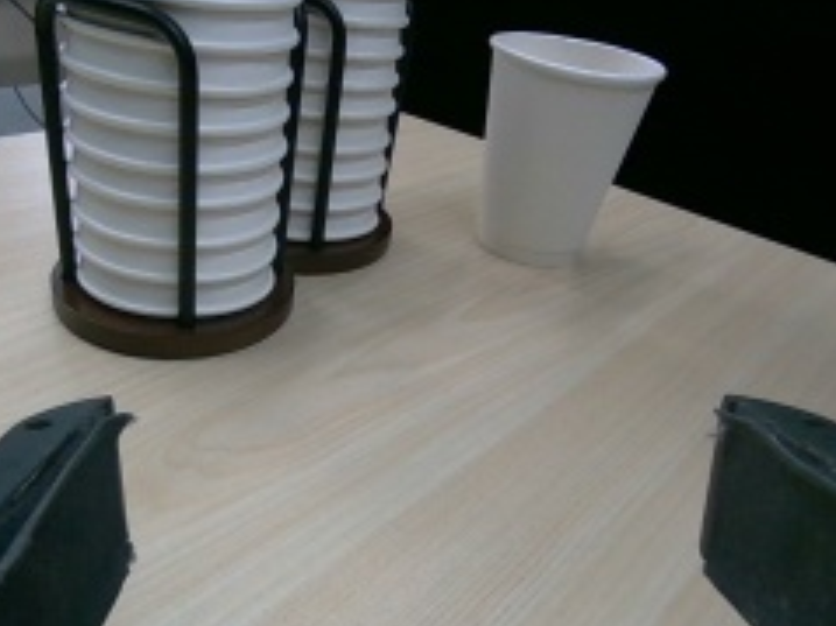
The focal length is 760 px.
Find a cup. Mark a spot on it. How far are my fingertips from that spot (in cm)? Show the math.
Where the fingertips would meet: pixel (424, 424), depth ~ 11.2 cm
Cup: pixel (571, 85), depth ~ 35.0 cm
Ahead = object depth - fingertip depth = 35.0 - 11.2 = 23.8 cm
Right of the fingertips ~ 9.1 cm
Down from the fingertips ~ -14.3 cm
Straight-line distance = sqrt(ahead**2 + right**2 + down**2) = sqrt(23.8**2 + 9.1**2 + (-14.3)**2) = 29.2 cm
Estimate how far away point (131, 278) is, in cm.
28.1
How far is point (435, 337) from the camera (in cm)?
34.0
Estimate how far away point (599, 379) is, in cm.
32.7
